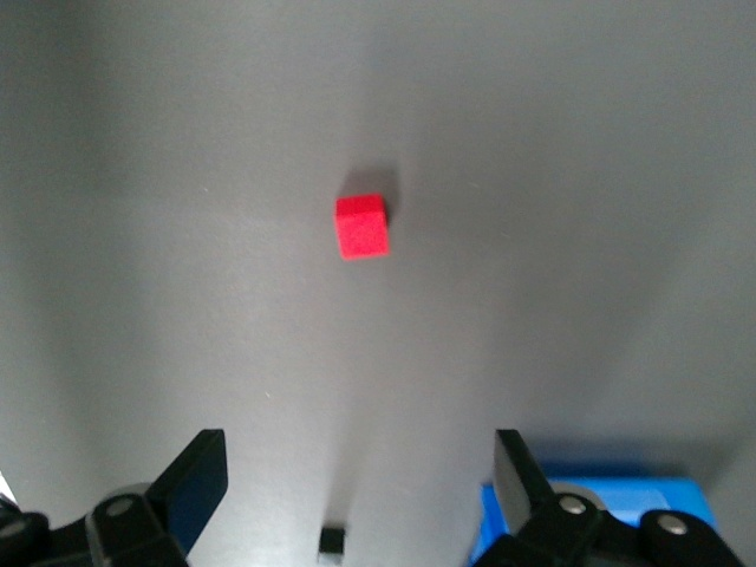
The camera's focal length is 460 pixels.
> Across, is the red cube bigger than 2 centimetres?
Yes.
